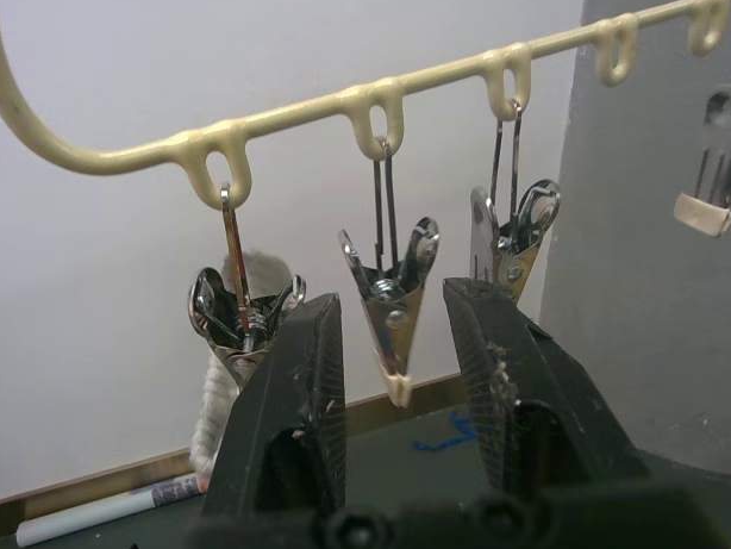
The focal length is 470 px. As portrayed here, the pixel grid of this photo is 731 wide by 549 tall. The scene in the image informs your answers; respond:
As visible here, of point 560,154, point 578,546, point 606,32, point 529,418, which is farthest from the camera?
point 560,154

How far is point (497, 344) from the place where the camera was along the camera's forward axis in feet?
0.244

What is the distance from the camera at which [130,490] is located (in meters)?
0.969

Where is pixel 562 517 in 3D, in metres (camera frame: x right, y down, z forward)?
(0.019, 0.024, 0.046)

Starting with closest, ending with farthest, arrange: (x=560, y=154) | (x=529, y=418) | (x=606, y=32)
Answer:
1. (x=529, y=418)
2. (x=606, y=32)
3. (x=560, y=154)

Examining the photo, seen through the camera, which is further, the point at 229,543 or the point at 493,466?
the point at 493,466

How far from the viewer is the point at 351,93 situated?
5.83 inches

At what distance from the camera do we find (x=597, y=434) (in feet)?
0.201

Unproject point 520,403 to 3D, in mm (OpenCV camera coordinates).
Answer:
(21, 18, 65)

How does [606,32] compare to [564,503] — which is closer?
[564,503]

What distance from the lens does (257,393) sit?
72mm

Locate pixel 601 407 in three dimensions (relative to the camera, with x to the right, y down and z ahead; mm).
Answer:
(32, 18, 65)

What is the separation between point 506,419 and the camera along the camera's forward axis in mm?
66

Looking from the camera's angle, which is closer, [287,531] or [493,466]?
[287,531]

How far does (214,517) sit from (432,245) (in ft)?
0.414

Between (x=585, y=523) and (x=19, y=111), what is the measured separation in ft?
0.410

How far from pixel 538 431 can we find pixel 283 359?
40 mm

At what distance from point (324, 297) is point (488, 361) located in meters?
0.049

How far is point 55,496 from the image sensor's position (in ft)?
3.024

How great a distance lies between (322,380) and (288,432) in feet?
0.037

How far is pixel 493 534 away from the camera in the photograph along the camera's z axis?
0.156 ft

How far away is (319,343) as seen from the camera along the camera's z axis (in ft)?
0.267
